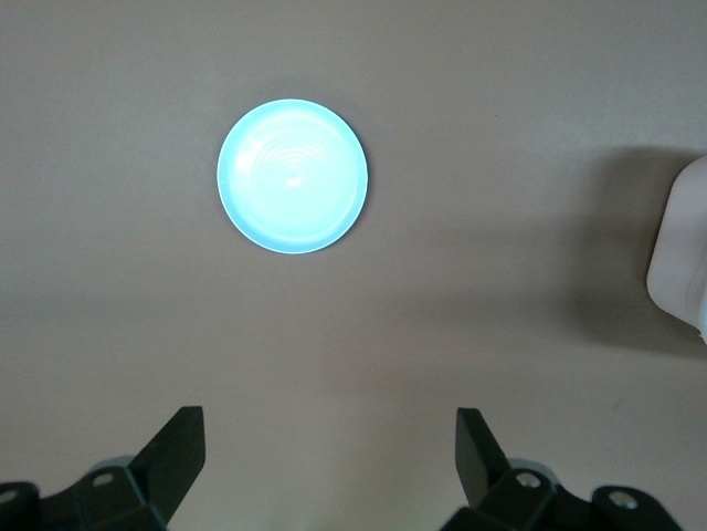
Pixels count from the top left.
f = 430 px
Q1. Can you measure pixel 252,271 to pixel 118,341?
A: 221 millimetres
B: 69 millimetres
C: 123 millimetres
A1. A

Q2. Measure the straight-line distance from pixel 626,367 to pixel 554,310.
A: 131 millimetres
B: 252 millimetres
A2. A

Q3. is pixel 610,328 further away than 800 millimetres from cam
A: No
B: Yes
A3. A

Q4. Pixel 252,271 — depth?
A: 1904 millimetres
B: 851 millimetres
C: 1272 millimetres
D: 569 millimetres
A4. D

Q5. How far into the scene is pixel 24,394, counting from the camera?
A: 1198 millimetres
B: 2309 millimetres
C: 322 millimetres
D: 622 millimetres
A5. D

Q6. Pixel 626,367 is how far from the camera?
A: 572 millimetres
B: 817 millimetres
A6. A

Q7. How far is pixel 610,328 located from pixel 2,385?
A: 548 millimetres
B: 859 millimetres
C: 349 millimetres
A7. B

